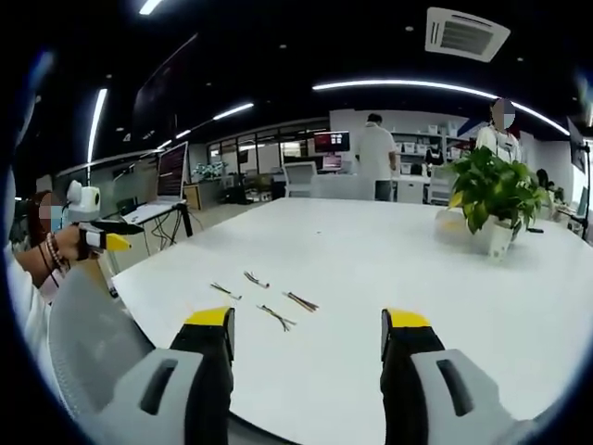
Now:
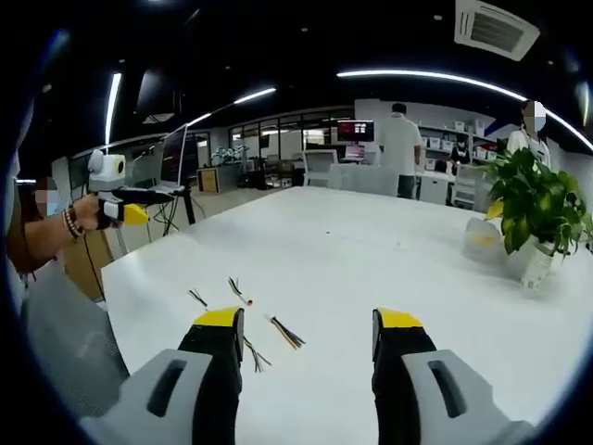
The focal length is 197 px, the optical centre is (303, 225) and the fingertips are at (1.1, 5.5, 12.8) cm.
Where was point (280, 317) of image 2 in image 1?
[294, 292]
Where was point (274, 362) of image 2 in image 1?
[297, 323]
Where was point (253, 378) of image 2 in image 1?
[277, 339]
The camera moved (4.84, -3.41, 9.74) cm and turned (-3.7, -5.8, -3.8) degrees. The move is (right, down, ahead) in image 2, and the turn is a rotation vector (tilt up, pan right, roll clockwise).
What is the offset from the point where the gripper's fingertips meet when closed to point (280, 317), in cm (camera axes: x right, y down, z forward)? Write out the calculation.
In image 1: (294, 292)
Lens distortion: too large to triangulate
Estimated depth: about 28.8 cm
Right of the camera: about -3.7 cm
Down from the camera: about 14.6 cm
Offset = (right, down, depth) - fingertips = (-3.7, 14.6, 28.8) - (1.1, 5.5, 12.8) = (-4.8, 9.1, 16.0) cm
If I closed now, would that point be between the fingertips? no
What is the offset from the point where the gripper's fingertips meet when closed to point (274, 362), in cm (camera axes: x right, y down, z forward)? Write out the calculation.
In image 1: (297, 323)
Lens distortion: too large to triangulate
Estimated depth: about 20.9 cm
Right of the camera: about -3.8 cm
Down from the camera: about 18.0 cm
Offset = (right, down, depth) - fingertips = (-3.8, 18.0, 20.9) - (1.1, 5.5, 12.8) = (-4.9, 12.5, 8.1) cm
If I closed now, would that point be between the fingertips? no
